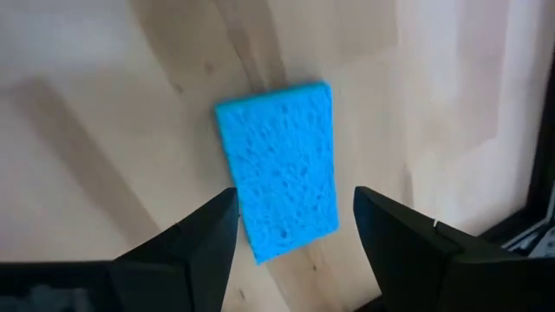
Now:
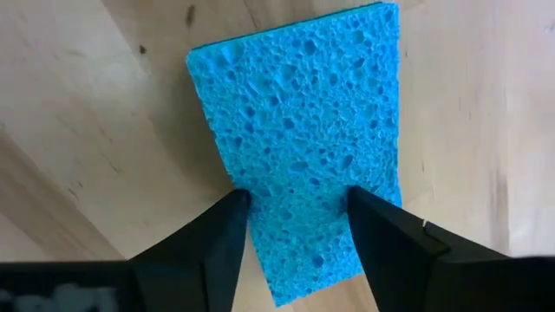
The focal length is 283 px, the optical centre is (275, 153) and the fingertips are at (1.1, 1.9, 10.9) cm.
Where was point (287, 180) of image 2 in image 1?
[268, 183]
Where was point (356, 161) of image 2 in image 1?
[309, 171]
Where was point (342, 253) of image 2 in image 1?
[299, 228]
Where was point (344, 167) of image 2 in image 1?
[302, 174]
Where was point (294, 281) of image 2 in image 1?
[269, 248]
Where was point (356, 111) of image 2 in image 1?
[309, 142]
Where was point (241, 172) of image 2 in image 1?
[243, 178]
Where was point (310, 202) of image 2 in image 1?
[281, 196]
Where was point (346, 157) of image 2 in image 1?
[303, 168]
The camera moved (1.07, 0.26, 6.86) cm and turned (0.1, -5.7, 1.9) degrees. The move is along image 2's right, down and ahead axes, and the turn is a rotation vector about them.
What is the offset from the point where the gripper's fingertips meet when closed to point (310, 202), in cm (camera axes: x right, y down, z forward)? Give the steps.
Match in image 1: (281, 196)
Lens distortion: small
With the camera's turn undone = (281, 196) rotated by (-0.1, 5.7, -1.9) degrees = (311, 196)
Parallax in y = 196 − 202 = -6 px, too small to triangulate
Estimated depth ≈ 10.1 cm
Right of the camera = (x − centre x) × depth ÷ focal length = (310 − 275) × 10.1 ÷ 283 = 1.2 cm
Down from the camera = (y − centre y) × depth ÷ focal length = (202 − 153) × 10.1 ÷ 283 = 1.7 cm
Offset = (right, down, depth) − fingertips = (1.2, 1.7, 10.1) − (1.1, 1.9, 10.9) = (0.1, -0.2, -0.8) cm
Is that point where the fingertips would close? yes
